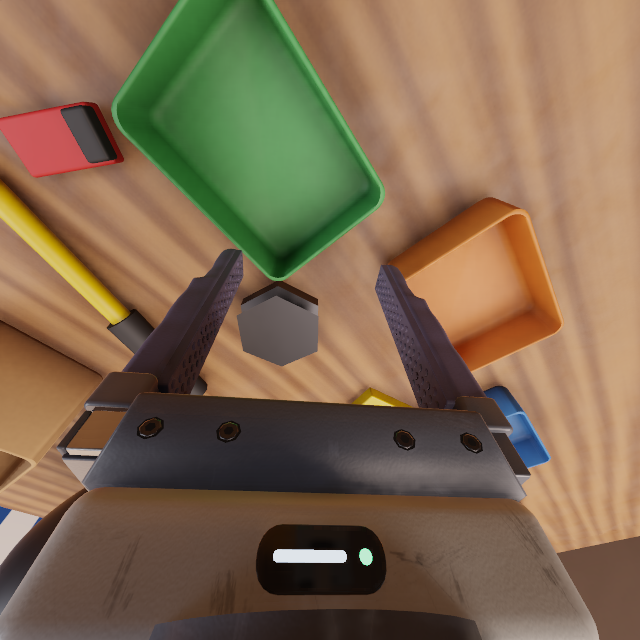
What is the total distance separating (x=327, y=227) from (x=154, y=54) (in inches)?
4.63

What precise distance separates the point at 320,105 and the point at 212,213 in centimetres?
8.8

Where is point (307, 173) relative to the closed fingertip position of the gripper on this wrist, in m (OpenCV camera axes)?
(-0.003, -0.065, 0.013)

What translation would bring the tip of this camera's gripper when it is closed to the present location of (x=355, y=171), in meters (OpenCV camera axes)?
(0.028, -0.067, 0.013)

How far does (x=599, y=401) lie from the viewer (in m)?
0.330

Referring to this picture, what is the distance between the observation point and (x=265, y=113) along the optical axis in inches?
6.31

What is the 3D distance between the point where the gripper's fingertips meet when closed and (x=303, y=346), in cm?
8.7

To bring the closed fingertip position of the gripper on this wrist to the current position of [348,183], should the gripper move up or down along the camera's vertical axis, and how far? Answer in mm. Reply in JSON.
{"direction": "up", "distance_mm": 61}

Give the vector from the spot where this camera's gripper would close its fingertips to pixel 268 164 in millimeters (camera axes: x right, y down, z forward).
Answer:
(-28, -69, 10)

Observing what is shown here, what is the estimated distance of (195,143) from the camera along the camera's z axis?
0.168 meters

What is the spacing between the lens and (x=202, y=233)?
0.203 metres

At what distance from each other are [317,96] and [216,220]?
0.294ft

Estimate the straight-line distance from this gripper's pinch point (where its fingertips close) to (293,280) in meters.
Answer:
0.064

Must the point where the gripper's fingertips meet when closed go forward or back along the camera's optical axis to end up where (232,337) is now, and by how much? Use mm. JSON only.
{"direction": "forward", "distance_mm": 95}

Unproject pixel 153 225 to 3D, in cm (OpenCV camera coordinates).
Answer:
(-12.0, -6.8, 19.8)

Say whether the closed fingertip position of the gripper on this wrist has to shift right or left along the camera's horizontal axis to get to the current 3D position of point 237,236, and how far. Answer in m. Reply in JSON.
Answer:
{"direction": "left", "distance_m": 0.047}

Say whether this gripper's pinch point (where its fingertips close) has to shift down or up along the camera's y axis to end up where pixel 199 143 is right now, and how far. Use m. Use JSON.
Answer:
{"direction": "up", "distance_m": 0.078}

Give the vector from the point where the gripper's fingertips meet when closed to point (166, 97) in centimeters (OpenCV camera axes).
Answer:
(-8.1, -9.5, -1.1)

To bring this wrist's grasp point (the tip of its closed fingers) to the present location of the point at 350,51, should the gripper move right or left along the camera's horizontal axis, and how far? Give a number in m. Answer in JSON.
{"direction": "right", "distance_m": 0.021}

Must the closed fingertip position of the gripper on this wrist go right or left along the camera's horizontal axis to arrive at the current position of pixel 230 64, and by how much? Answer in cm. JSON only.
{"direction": "left", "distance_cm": 4.3}
